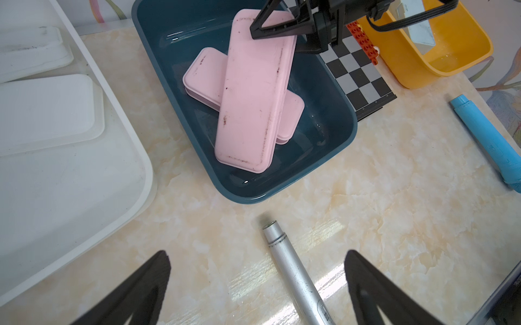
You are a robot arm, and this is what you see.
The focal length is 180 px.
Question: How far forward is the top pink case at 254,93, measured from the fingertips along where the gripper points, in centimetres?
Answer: Around 18.4 cm forward.

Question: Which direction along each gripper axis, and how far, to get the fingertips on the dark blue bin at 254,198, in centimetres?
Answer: Move 0.5 cm left, 5.6 cm down and 11.8 cm forward.

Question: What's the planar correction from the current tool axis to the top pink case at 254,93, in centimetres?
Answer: It's 0.5 cm left and 5.2 cm up.

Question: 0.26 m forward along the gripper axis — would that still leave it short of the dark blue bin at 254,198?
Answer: no

